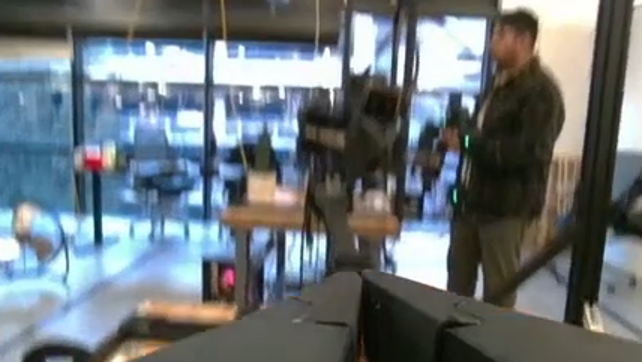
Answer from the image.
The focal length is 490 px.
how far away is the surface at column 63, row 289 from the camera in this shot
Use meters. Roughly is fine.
3.37 m

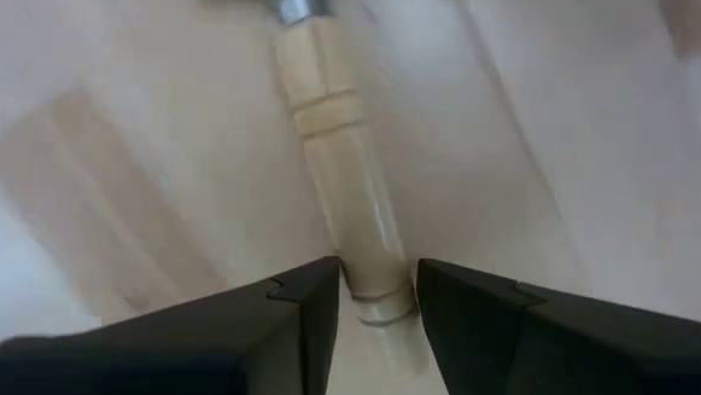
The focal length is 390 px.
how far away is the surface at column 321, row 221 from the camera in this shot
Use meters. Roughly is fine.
0.11 m

